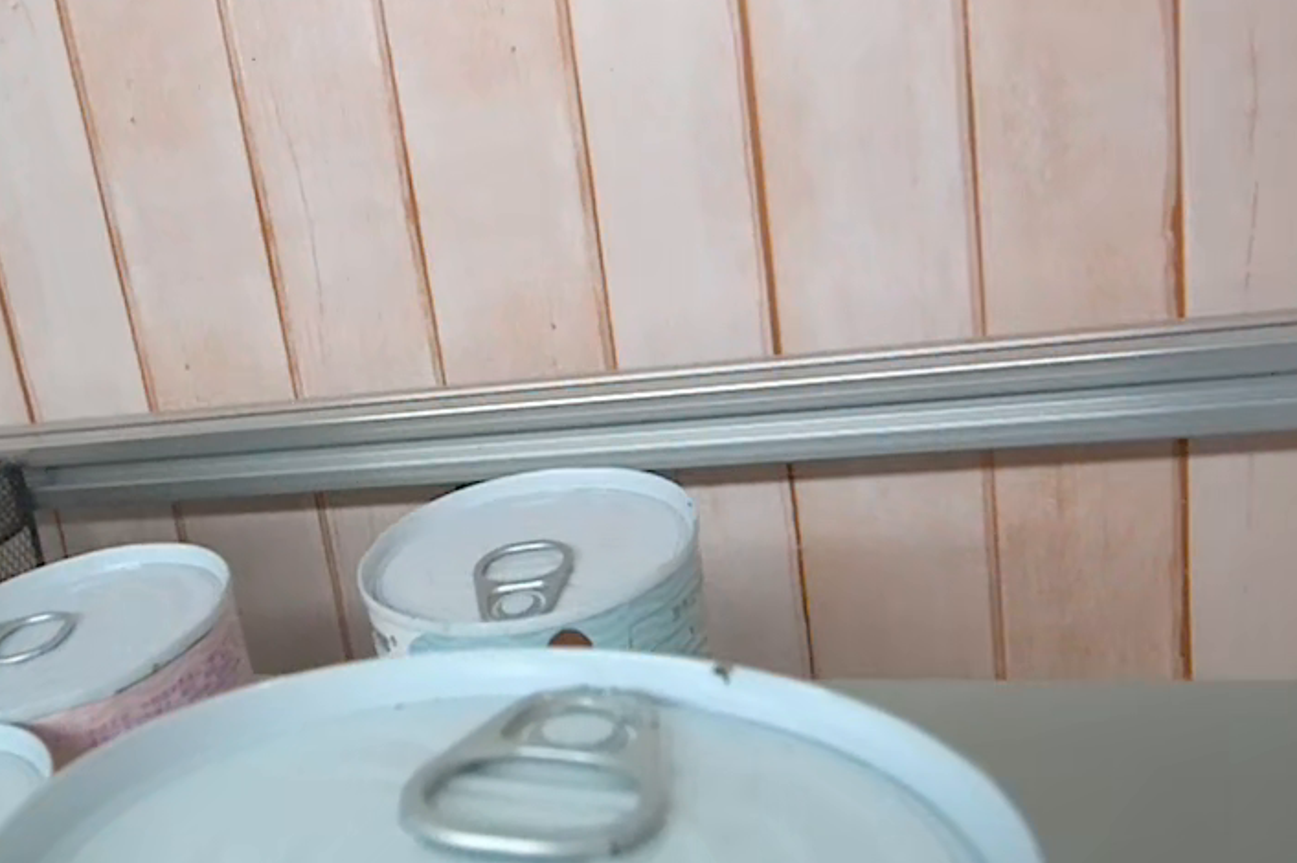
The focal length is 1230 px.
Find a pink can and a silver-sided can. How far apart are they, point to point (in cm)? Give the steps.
Pink can: at (98, 643), depth ≈ 26.7 cm
Silver-sided can: at (552, 559), depth ≈ 26.1 cm
Difference in the image plane ≈ 9.9 cm
Depth difference = 26.7 − 26.1 = 0.6 cm
Straight-line distance = √(difference in the image plane² + depth difference²) = √(9.9² + 0.6²) = 9.9 cm
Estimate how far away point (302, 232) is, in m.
0.52
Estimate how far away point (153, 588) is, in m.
0.29
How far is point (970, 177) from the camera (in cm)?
44.0
